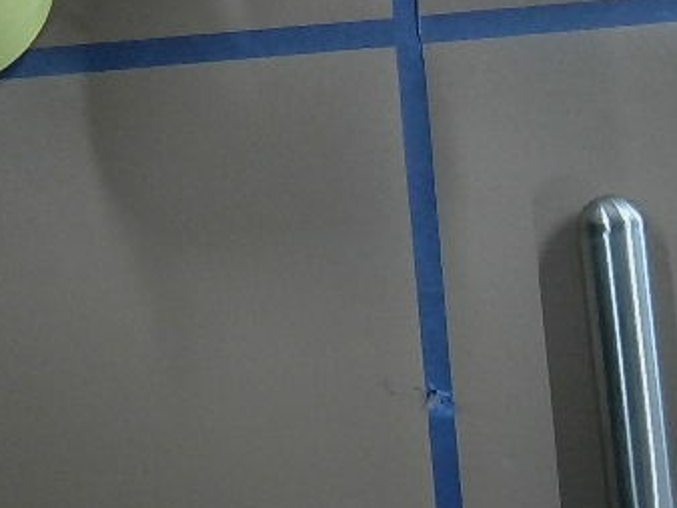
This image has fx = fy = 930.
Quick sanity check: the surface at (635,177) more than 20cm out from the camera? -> yep
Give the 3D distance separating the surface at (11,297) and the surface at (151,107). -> 8.3cm
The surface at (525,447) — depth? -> 34.0cm
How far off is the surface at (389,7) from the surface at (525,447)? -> 16.6cm
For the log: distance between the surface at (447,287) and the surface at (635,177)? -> 7.8cm
